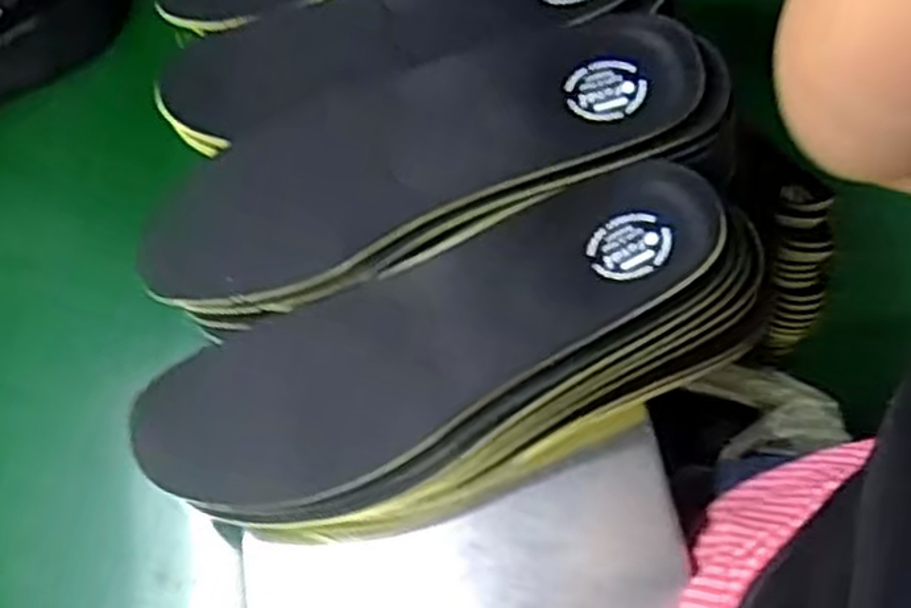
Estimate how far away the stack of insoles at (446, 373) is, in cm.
50.2
